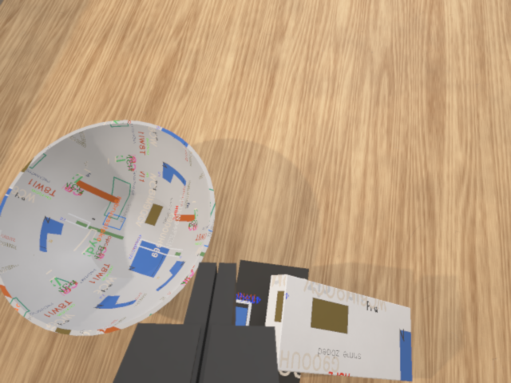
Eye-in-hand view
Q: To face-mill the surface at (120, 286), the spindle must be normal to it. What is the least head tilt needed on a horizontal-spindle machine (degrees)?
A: 46
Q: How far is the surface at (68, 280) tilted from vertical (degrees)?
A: 43
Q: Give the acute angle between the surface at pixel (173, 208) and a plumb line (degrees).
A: 48
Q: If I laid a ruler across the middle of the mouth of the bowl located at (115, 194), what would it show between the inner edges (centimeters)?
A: 16.3
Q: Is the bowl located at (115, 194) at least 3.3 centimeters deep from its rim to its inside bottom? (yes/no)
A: yes
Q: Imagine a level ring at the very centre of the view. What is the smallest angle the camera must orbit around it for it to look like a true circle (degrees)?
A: 23
